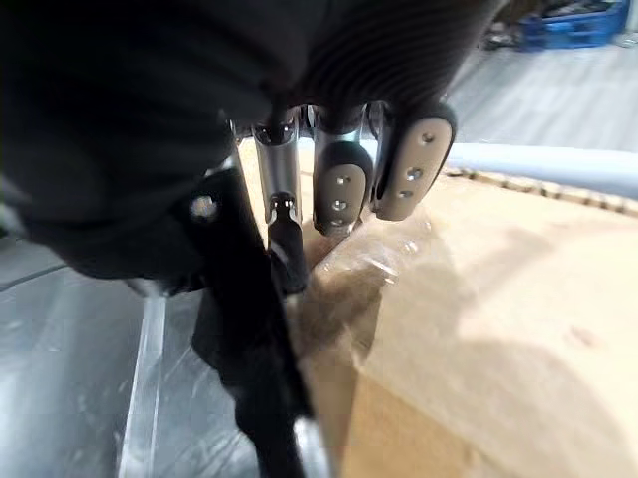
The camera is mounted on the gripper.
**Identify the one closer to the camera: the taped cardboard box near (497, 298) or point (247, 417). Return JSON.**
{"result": "point (247, 417)"}

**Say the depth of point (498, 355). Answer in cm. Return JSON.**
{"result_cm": 12.2}

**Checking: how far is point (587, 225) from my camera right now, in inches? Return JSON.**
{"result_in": 6.3}

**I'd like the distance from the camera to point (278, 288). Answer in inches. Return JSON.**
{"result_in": 3.8}

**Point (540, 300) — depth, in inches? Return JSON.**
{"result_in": 5.3}

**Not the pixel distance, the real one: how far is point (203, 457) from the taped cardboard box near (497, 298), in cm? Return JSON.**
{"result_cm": 15.2}

